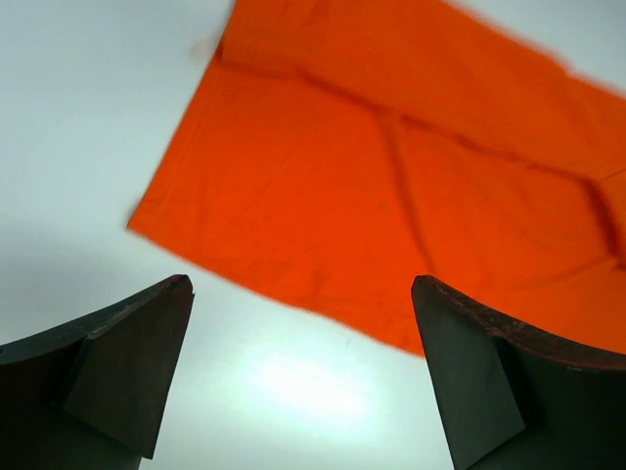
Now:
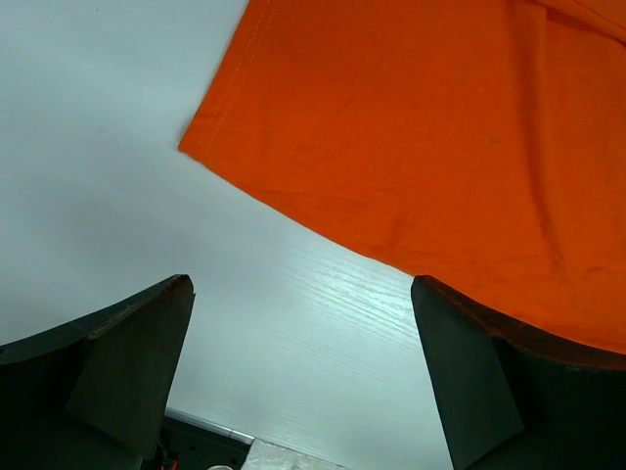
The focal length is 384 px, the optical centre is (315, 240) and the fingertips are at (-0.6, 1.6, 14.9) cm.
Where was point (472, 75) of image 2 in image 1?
[358, 160]
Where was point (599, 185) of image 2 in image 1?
[461, 233]
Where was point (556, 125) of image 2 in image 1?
[422, 192]
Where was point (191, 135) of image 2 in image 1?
[138, 215]
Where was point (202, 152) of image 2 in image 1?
[149, 229]
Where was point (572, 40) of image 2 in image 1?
[421, 135]
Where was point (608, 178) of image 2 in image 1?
[467, 228]
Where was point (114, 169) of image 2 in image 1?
[67, 249]
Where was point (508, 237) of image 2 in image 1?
[404, 280]
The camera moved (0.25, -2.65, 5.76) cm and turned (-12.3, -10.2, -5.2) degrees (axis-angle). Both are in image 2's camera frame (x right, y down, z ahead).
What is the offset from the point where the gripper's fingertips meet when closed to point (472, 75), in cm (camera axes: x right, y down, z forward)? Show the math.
Same point in image 1: (358, 160)
Lens distortion: small, but there's too little parallax to triangulate reliably
Depth by eye ≈ 25.4 cm
Right of the camera = (x − centre x) × depth ÷ focal length = (472 − 315) × 25.4 ÷ 384 = 10.4 cm
Down from the camera = (y − centre y) × depth ÷ focal length = (75 − 240) × 25.4 ÷ 384 = -10.9 cm
From the fingertips = (right, down, depth) − fingertips = (10.4, -10.9, 25.4) − (-0.6, 1.6, 14.9) = (11.0, -12.5, 10.5) cm
Between the fingers? no
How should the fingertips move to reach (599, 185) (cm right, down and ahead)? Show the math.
Same point in image 1: (461, 233)
Lens distortion: small
With the camera's turn undone = (461, 233) rotated by (12.3, 10.2, 5.2) degrees = (555, 163)
Disparity in x = 555 − 599 = -44 px
Pixels from centre = 555 − 315 = 240 px
Depth = (focal length × move right − pixels from centre × move ahead) ÷ disparity = (384 × 0.25 − 240 × 5.76) ÷ (-44) = (96 − 1382.4) ÷ (-44) = -1286.4 ÷ (-44) = 29.2 cm
Right of the camera ≈ 21.9 cm
Down from the camera ≈ -4.2 cm
From the fingertips = (right, down, depth) − fingertips = (21.9, -4.2, 29.2) − (-0.6, 1.6, 14.9) = (22.5, -5.8, 14.3) cm
Between the fingers? no
